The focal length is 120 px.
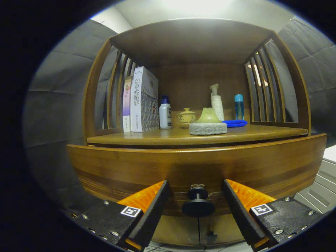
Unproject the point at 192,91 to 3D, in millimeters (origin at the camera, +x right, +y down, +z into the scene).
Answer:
(118, -206, 583)

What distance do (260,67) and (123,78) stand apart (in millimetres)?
555

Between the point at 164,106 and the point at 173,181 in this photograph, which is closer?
the point at 173,181

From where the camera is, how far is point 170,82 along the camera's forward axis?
1.987 ft

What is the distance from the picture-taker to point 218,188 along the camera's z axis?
0.129 m

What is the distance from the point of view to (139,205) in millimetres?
85

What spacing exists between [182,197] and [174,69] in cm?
66.0

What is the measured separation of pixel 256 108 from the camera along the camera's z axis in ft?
1.378

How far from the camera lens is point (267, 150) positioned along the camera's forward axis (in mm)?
112

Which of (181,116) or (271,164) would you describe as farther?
(181,116)

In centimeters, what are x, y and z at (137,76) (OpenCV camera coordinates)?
(-11.4, -19.1, 36.6)

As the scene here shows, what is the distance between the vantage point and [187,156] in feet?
0.449

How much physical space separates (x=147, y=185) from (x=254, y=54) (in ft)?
2.057

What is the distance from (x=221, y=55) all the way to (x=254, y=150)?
0.524 metres

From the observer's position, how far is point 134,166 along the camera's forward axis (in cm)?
15.4

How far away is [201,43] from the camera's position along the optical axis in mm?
347

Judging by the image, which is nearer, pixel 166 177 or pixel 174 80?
pixel 166 177
